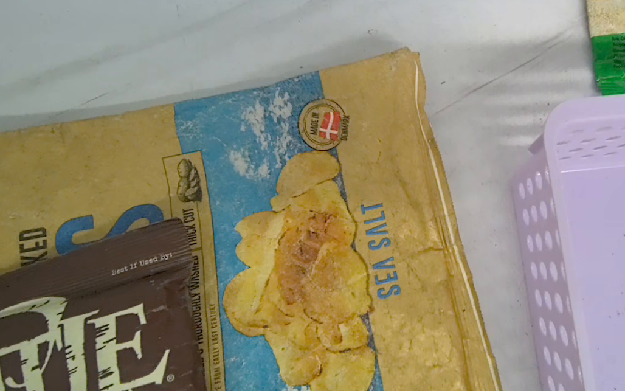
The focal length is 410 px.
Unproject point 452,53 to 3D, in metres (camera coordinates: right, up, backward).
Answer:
(0.094, 0.089, -0.256)

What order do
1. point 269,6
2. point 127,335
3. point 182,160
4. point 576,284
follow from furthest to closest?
point 269,6 → point 182,160 → point 127,335 → point 576,284

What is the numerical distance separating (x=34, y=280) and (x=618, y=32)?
36.5 cm

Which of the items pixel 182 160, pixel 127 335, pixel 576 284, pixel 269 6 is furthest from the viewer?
pixel 269 6

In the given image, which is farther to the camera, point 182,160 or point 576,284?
point 182,160

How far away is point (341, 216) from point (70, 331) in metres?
0.134

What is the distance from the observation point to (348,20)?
0.269 metres

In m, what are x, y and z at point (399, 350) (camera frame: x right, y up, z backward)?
(0.048, -0.077, -0.216)

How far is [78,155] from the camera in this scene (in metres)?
0.263

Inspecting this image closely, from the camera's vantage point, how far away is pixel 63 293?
9.27 inches

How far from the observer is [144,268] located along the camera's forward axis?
0.231 m

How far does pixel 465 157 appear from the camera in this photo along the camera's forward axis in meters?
0.245

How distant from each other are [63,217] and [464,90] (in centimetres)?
24.0

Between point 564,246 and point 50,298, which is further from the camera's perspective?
point 50,298

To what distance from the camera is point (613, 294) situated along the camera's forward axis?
21.4 cm

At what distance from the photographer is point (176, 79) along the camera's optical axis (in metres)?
0.278

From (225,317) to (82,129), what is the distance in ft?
0.420

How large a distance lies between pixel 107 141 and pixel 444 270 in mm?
200

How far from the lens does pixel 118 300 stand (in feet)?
0.735

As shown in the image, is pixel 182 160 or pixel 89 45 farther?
pixel 89 45

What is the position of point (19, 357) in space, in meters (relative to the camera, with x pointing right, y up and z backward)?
(-0.126, -0.068, -0.226)

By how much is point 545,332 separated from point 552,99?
14.1 cm

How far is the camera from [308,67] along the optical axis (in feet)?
0.877
